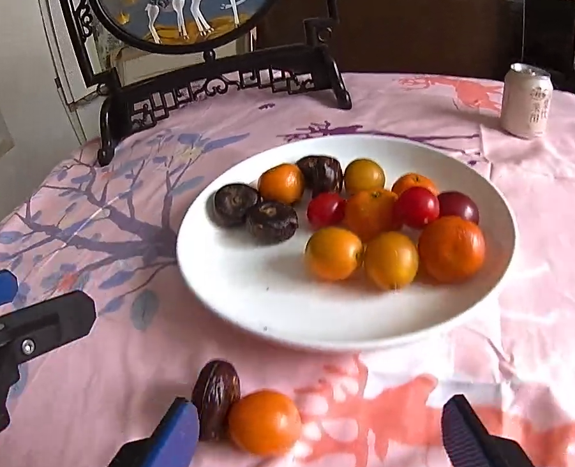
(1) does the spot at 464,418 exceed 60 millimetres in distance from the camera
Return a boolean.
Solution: True
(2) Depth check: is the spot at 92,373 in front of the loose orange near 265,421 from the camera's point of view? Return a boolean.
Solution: False
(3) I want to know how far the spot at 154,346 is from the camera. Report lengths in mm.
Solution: 261 millimetres.
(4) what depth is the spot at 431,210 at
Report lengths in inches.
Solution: 10.1 inches.
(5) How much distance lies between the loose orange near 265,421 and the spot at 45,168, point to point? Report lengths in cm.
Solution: 149.5 centimetres.
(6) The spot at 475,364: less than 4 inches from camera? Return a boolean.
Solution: False
